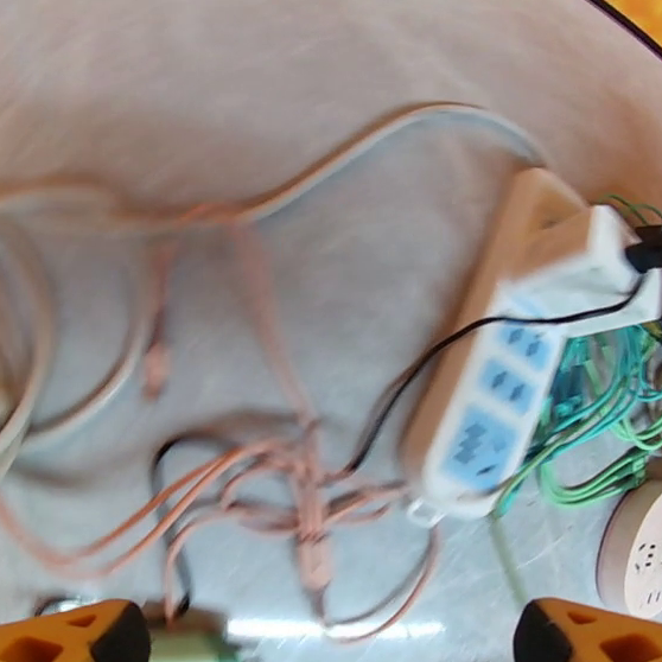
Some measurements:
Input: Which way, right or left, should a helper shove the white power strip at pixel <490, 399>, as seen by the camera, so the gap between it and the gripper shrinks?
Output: left
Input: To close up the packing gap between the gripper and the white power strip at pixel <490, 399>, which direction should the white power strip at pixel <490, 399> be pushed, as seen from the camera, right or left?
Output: left
